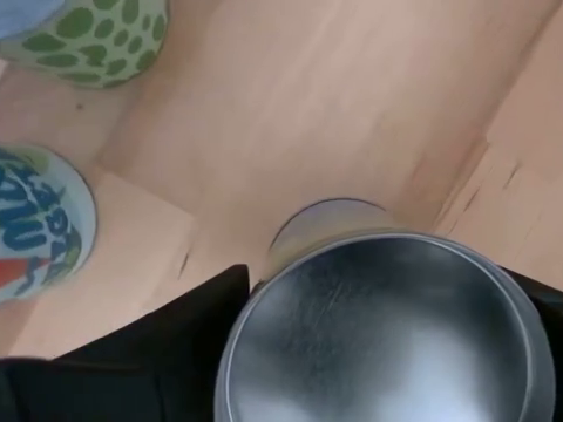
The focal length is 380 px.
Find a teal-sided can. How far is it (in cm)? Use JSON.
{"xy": [27, 203], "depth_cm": 12.0}
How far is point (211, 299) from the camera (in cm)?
7.9
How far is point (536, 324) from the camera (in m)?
0.080
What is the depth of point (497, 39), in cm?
16.4
